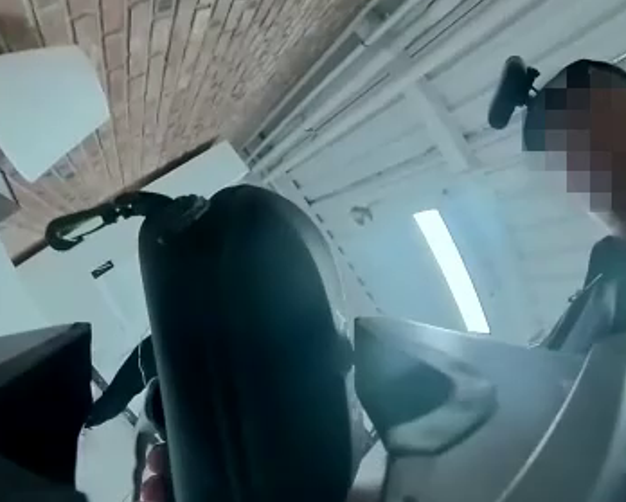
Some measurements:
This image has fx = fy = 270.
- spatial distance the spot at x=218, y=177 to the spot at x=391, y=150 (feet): 4.5
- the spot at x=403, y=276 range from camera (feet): 9.9
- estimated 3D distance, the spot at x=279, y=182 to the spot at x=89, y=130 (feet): 9.0
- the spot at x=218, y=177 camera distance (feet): 5.1
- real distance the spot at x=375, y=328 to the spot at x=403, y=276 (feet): 10.1
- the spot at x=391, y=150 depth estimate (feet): 7.0
